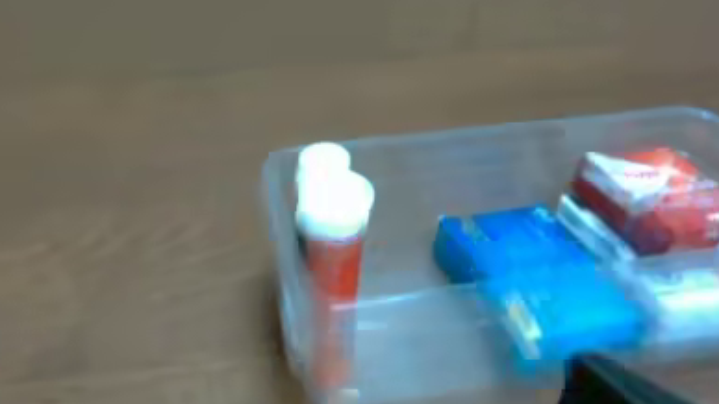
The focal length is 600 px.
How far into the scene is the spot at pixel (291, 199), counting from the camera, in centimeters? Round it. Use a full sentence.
The distance between the lens and the spot at pixel (291, 199) is 37 cm.
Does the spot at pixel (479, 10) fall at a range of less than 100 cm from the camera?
Yes
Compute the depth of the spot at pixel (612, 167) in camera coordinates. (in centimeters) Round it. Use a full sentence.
The depth of the spot at pixel (612, 167) is 43 cm.
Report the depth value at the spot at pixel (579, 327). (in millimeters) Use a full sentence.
The spot at pixel (579, 327) has a depth from the camera of 367 mm.
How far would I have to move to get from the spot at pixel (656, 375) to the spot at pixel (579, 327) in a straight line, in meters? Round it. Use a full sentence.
The vector from the spot at pixel (656, 375) to the spot at pixel (579, 327) has a length of 0.07 m.
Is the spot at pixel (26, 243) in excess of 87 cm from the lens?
No
